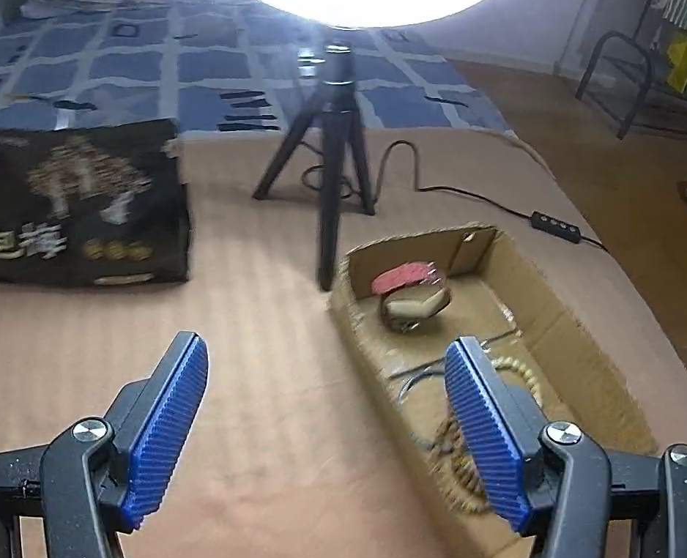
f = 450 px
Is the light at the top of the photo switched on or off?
Switched on

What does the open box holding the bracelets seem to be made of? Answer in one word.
Cardboard

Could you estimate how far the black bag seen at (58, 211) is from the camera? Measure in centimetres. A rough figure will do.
The camera is 30 centimeters from the black bag seen at (58, 211).

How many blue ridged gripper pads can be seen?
There are two blue ridged gripper pads.

